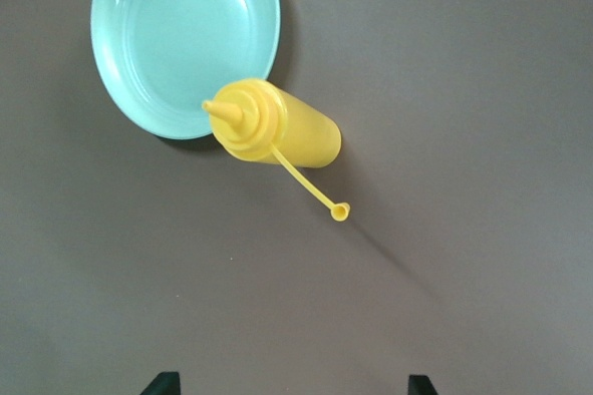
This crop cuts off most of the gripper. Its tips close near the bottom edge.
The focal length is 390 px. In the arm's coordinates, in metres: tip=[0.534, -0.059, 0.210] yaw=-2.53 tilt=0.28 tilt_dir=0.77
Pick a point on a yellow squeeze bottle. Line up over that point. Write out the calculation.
Yellow squeeze bottle: at (262, 124)
Going straight down, the gripper lands at: (371, 271)
Gap right in the picture ≈ -0.040 m
Gap up in the picture ≈ 0.116 m
Picture right, in the arm's axes = (cos(yaw), sin(yaw)) = (cos(-2.53), sin(-2.53)) = (-0.819, -0.574)
Picture up, in the arm's axes = (-sin(yaw), cos(yaw)) = (0.574, -0.819)
Move = gap right * picture right + gap up * picture up = -0.040 * (-0.819, -0.574) + 0.116 * (0.574, -0.819) = (0.099, -0.072) m
New position = tip + move = (0.534, -0.059) + (0.099, -0.072) = (0.633, -0.131) m
Distance to move = sqrt(0.099^2 + (-0.072)^2) = 0.122 m
Already lined up (within 0.02 m)? 0.122 >= 0.02, so no
